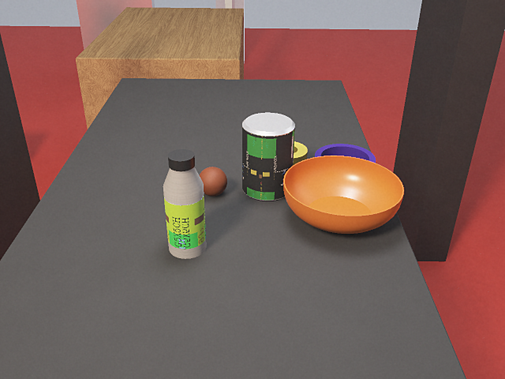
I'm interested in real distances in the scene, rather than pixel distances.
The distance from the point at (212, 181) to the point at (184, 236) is 5.3 inches.
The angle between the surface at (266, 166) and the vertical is 0 degrees.
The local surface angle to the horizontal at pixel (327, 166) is 77 degrees.
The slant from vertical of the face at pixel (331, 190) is 59 degrees.
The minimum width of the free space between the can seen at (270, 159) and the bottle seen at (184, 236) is 4.5 inches.
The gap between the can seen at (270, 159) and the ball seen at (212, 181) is 0.9 inches.
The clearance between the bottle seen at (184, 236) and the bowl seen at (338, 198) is 4.4 inches.
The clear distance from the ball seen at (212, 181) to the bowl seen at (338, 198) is 3.5 inches.
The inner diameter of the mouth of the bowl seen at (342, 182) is 6.1 inches.
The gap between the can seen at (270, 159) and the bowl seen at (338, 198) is 0.2 inches.
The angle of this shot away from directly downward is 59 degrees.
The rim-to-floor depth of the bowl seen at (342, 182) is 1.9 inches.
